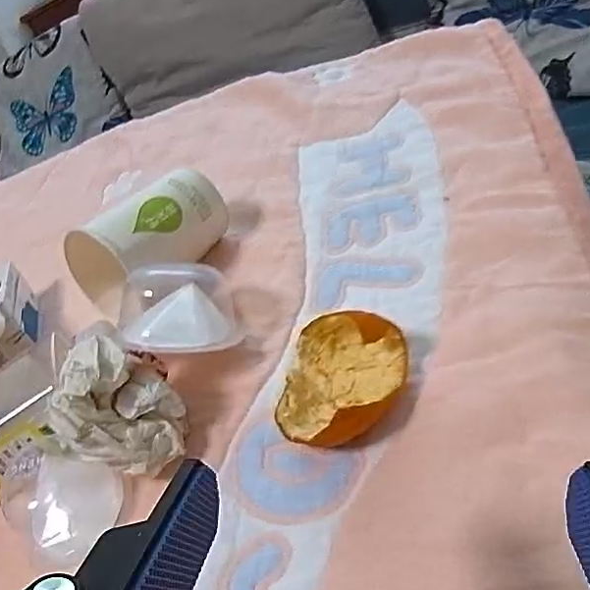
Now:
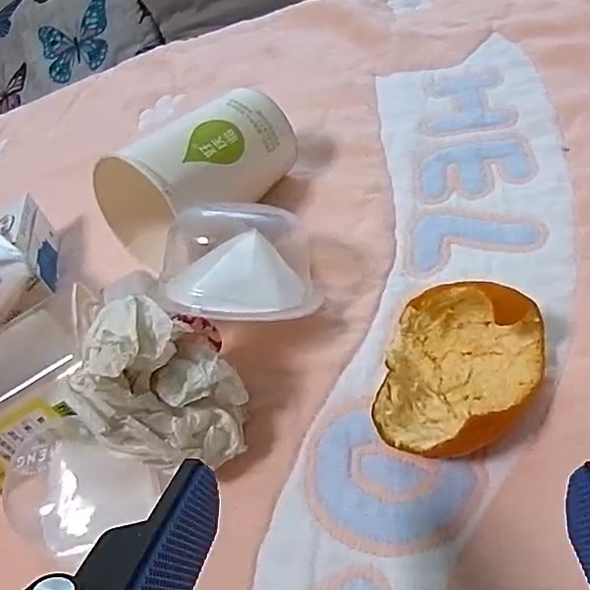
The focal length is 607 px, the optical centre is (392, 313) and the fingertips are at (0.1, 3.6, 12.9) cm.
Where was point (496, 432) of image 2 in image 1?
[364, 423]
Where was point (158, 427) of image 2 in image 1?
[116, 434]
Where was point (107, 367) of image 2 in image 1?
[77, 389]
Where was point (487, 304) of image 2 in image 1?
[355, 327]
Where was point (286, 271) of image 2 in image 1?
[216, 314]
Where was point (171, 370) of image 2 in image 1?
[125, 391]
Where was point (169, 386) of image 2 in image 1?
[124, 403]
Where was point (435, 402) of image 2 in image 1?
[326, 407]
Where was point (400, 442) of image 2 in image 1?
[294, 436]
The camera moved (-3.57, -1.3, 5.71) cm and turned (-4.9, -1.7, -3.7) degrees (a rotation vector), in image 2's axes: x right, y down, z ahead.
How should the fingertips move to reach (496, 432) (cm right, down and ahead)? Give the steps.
Match in image 1: (364, 423)
Lens distortion: small
With the camera's turn undone = (364, 423) rotated by (4.9, 1.7, 3.7) degrees = (377, 369)
Disparity in x = 377 - 496 = -119 px
Pixels from centre = 377 - 392 = -15 px
Depth = (focal length * move right - pixels from centre * move ahead) / disparity = (607 * (-3.57) - (-15) * 5.71) / (-119) = (-2166.99 - (-85.65)) / (-119) = -2081.34 / (-119) = 17.5 cm
Right of the camera = (x - centre x) * depth / focal length = (496 - 392) * 17.5 / 607 = 3.0 cm
Down from the camera = (y - centre y) * depth / focal length = (432 - 313) * 17.5 / 607 = 3.4 cm
Offset = (right, down, depth) - fingertips = (3.0, 3.4, 17.5) - (0.1, 3.6, 12.9) = (2.9, -0.2, 4.6) cm
Between the fingers? no
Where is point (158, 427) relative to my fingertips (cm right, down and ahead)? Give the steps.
Match in image 1: (116, 434)
Lens distortion: large, but it mostly cancels out here
With the camera's turn undone = (116, 434) rotated by (4.9, 1.7, 3.7) degrees = (135, 363)
Disparity in y = 363 - 427 = -64 px
Pixels from centre = 363 - 313 = 50 px
Depth = (focal length * move down - pixels from centre * move ahead) / disparity = (607 * (-1.3) - 50 * 5.71) / (-64) = (-789.1 - 285.5) / (-64) = -1074.6 / (-64) = 16.8 cm
Right of the camera ~ -7.0 cm
Down from the camera ~ 3.4 cm
Offset = (right, down, depth) - fingertips = (-7.0, 3.4, 16.8) - (0.1, 3.6, 12.9) = (-7.1, -0.2, 3.9) cm
Between the fingers? no
